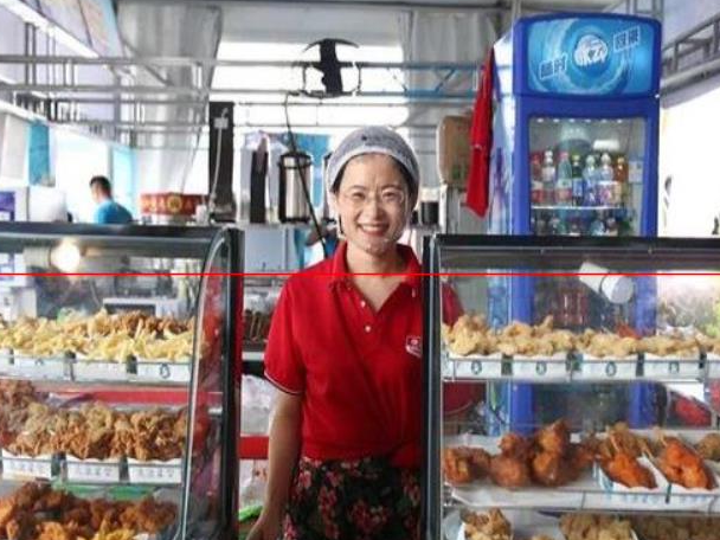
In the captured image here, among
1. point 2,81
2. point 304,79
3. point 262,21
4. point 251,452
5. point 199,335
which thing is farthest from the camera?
point 262,21

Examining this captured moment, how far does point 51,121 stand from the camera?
27.2 ft

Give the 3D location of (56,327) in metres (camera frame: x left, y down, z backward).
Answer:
(0.59, 0.11, -1.70)

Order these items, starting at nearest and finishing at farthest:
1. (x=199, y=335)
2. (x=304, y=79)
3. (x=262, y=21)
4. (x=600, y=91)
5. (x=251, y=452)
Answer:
(x=199, y=335), (x=251, y=452), (x=600, y=91), (x=304, y=79), (x=262, y=21)

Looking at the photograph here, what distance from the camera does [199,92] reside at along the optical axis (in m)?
6.74

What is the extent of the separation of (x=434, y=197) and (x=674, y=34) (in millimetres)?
2416

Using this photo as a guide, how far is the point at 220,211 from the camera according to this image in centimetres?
515

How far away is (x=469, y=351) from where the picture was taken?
1493 millimetres

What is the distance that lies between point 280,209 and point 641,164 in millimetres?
2161

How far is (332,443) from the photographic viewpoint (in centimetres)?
202

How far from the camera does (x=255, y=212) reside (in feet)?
18.1

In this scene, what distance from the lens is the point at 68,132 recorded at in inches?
369

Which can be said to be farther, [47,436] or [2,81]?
[2,81]

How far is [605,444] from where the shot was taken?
1587 mm

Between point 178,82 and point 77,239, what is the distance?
32.5 ft

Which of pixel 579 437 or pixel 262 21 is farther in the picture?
pixel 262 21

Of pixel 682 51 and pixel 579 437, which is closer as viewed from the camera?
pixel 579 437

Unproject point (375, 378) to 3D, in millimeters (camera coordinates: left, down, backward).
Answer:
(-36, 242, -1966)

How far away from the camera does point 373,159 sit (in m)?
1.84

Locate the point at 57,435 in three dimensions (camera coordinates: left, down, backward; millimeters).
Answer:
(532, 291, -1549)

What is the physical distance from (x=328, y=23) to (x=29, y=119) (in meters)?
4.30

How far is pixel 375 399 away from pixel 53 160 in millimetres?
8091

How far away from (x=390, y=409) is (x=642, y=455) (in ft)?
1.96
